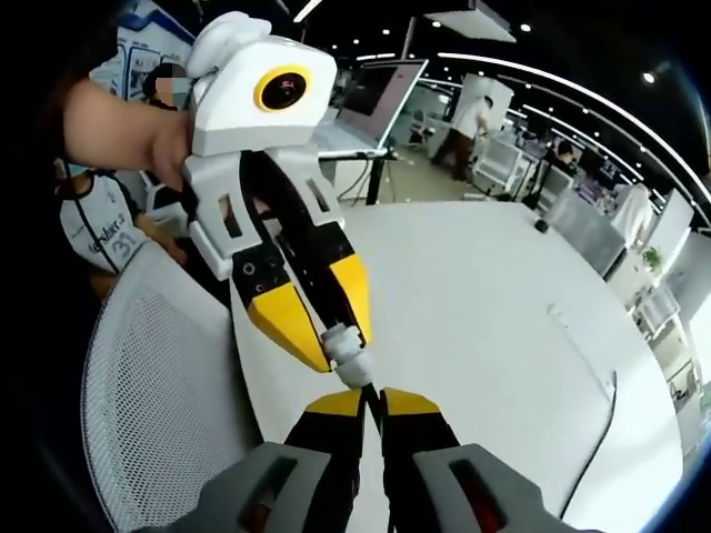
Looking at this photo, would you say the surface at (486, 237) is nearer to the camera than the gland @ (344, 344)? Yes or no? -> No.
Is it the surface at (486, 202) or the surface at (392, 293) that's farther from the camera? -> The surface at (486, 202).
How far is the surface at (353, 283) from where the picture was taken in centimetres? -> 12.5 cm.
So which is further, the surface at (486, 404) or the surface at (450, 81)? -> The surface at (450, 81).
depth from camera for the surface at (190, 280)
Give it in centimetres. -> 23.8 cm.
